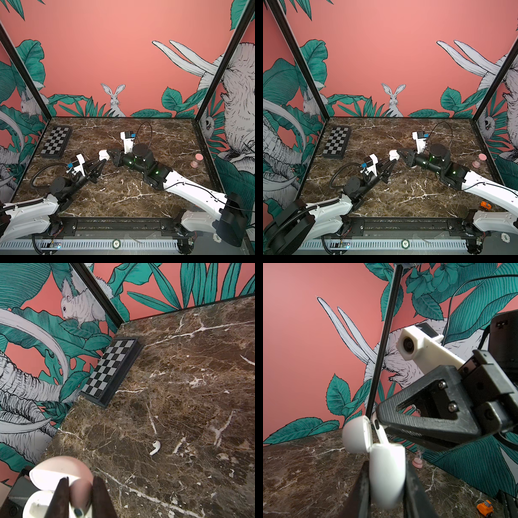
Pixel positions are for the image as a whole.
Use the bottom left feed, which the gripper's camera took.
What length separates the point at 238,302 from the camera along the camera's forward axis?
20.63 inches

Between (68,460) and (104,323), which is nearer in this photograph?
(68,460)

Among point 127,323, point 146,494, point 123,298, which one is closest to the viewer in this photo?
point 146,494

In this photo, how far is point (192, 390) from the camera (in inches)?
17.80

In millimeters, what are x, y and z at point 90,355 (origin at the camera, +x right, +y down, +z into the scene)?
(-168, -145, 758)

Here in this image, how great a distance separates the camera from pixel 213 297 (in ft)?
1.950

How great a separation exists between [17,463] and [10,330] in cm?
46.5

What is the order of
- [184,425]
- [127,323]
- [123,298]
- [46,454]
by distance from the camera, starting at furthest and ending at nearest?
[127,323], [123,298], [46,454], [184,425]

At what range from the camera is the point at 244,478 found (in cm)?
32.8

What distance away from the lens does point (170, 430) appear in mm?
423

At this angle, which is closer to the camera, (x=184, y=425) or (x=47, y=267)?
(x=184, y=425)

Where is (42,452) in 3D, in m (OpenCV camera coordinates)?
(-0.347, 0.241, 0.657)

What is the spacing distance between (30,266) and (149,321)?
463 millimetres

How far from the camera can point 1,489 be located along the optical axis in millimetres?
159

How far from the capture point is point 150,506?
1.182 feet

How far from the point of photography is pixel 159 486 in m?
0.372

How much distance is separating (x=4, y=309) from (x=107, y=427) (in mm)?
489

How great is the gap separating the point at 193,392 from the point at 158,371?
0.120m

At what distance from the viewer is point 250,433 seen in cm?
35.8

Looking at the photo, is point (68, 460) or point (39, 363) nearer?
point (68, 460)

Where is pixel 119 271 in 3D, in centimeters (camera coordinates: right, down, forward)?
(-3.2, -39.6, 63.1)

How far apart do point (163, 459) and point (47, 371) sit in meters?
0.480

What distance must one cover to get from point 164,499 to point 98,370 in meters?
0.415
